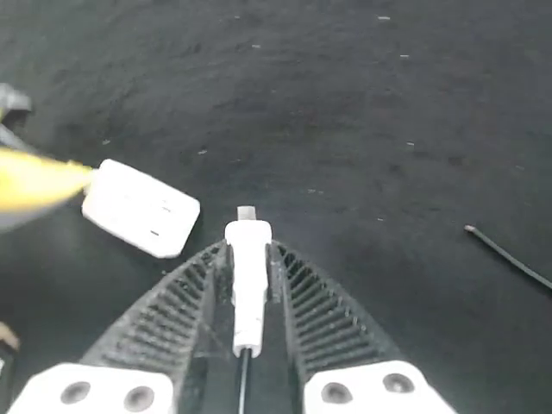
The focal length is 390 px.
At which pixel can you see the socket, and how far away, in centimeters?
(140, 220), 18.3 centimeters

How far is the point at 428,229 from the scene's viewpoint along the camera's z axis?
0.629ft

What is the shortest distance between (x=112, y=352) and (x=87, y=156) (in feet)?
0.478

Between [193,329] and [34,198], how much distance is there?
0.099m

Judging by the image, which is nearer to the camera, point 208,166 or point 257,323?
point 257,323

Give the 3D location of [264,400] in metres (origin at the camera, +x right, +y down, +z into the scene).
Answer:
(-0.003, 0.096, 0.189)

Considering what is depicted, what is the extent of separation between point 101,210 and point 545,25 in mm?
236

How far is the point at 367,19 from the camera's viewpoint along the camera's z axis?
7.87 inches

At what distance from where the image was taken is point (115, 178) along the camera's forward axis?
0.184 metres

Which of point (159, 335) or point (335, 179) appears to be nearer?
point (159, 335)

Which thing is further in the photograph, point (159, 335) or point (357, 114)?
point (357, 114)

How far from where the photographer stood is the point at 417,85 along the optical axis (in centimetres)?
19.7

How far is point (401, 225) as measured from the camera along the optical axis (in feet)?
0.632

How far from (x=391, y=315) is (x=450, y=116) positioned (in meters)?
0.102

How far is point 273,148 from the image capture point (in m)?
0.198

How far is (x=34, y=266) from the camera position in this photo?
20.0cm

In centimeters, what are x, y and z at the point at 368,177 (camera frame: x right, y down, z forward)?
(4.8, -1.2, 19.5)

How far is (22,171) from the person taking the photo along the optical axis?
0.488 feet
